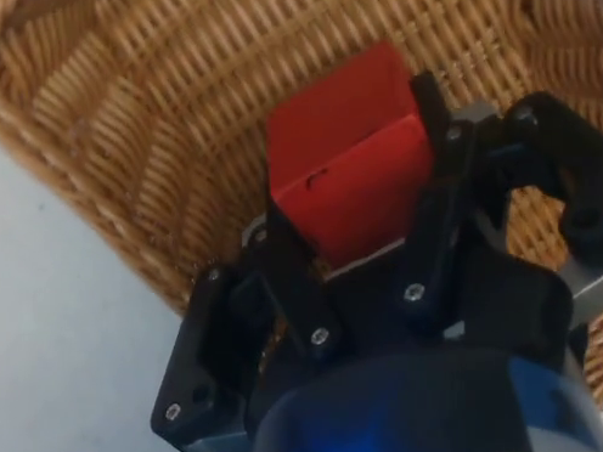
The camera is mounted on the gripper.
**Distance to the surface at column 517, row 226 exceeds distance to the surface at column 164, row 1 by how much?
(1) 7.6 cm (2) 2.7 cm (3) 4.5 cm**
1

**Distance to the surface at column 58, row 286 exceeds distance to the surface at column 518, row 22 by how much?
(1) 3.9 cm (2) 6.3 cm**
2

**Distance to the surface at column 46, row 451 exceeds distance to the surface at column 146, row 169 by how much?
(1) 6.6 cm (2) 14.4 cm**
2

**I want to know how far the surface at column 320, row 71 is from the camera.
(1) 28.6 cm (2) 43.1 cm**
1

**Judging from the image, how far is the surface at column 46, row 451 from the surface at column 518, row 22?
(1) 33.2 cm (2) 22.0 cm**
1

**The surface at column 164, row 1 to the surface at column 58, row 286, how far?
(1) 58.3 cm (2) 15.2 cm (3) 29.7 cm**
2

